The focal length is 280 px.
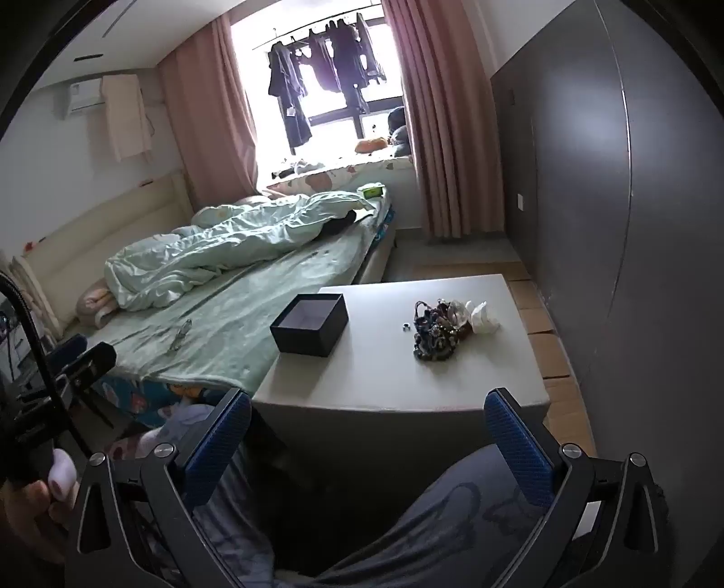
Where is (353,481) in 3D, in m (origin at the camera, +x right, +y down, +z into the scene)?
(-0.024, 0.343, 0.492)

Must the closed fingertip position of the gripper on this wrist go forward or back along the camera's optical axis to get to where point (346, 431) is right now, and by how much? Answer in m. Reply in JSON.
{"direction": "forward", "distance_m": 0.255}

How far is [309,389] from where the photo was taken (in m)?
0.408

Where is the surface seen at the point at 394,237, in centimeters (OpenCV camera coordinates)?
(21.3, -54.1, 198.1)

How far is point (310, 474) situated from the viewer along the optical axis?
52.8cm

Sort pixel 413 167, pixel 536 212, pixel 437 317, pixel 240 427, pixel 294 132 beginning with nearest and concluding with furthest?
1. pixel 240 427
2. pixel 437 317
3. pixel 536 212
4. pixel 413 167
5. pixel 294 132

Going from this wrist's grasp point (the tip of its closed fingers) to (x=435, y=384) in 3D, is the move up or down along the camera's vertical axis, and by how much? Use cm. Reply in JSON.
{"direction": "down", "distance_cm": 6.3}

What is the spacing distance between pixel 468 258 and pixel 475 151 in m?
0.714

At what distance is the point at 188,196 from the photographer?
2128 mm

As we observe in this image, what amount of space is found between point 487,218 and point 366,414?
5.857 feet

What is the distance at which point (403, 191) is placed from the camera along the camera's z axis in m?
1.854

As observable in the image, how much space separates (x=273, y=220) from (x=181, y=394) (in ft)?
3.733

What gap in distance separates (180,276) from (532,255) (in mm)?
1659

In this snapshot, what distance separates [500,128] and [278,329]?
70.52 inches

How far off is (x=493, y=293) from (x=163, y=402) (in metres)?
0.800

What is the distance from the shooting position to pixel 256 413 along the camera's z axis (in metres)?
0.448

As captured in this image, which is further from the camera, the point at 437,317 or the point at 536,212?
the point at 536,212

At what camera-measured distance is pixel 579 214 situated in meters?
0.667

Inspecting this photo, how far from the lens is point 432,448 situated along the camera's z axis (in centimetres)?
36.2

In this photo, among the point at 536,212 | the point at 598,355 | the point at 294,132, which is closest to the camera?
the point at 598,355

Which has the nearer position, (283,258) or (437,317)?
(437,317)

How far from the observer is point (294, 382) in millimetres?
427

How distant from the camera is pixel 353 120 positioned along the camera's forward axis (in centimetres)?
238.6

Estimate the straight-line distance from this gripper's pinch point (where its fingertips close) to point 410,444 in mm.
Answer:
289

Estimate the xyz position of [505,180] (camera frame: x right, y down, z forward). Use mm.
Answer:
(923, -871, 1532)

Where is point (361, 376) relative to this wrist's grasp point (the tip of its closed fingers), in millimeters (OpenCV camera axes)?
(-7, 60, 284)
